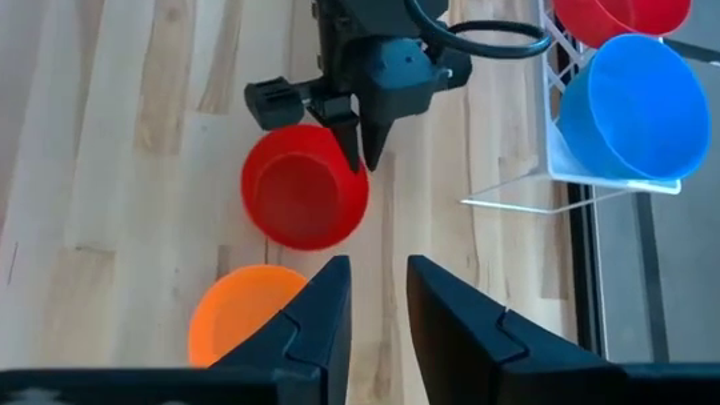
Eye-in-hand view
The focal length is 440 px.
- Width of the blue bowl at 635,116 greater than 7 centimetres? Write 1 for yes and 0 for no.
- 1
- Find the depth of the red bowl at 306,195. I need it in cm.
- approximately 43.7 centimetres
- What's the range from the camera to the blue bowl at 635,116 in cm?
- approximately 37.7 centimetres
